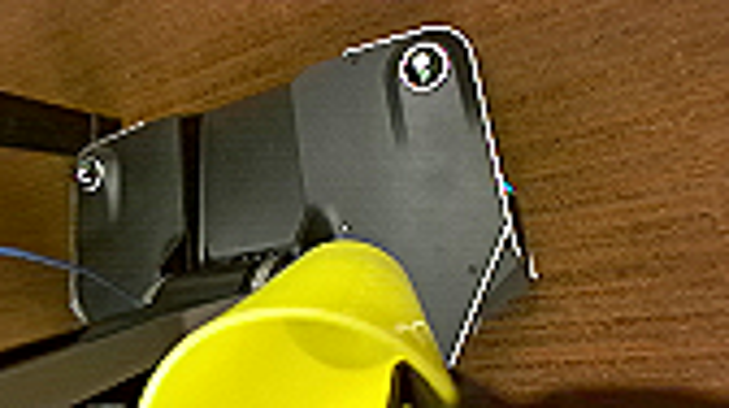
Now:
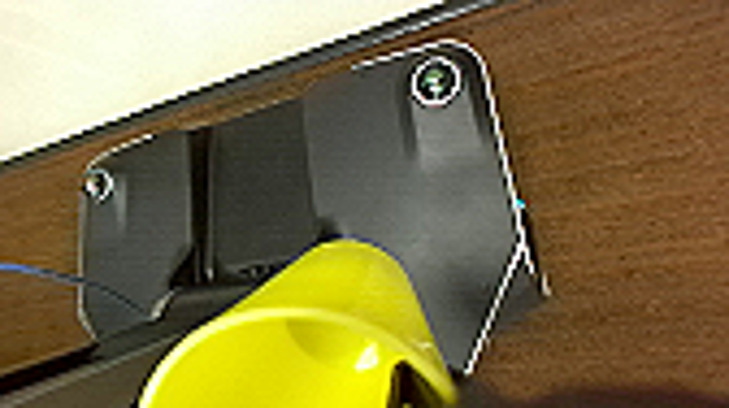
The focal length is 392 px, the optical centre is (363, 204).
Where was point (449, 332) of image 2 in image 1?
[437, 314]
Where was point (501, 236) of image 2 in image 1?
[488, 219]
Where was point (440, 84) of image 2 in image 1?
[427, 69]
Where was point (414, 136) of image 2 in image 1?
[401, 121]
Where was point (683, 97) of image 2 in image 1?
[669, 83]
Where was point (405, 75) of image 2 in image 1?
[393, 62]
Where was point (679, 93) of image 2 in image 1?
[665, 79]
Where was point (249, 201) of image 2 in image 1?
[240, 188]
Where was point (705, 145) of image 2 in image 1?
[690, 130]
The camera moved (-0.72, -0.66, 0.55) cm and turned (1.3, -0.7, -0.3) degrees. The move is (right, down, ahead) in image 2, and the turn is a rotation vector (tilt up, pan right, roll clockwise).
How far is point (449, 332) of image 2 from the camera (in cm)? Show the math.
Same point in image 1: (437, 314)
Lens distortion: small
Corrected for the turn = (437, 314) rotated by (-1.3, 0.7, 0.3) degrees = (442, 324)
Parallax in y = 324 - 332 = -8 px, too small to triangulate
Depth ≈ 40.2 cm
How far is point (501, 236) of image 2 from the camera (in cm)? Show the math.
Same point in image 1: (488, 219)
Lens distortion: small
Corrected for the turn = (488, 219) rotated by (-1.3, 0.7, 0.3) degrees = (493, 229)
Parallax in x = 493 - 501 = -8 px, too small to triangulate
Depth ≈ 40.1 cm
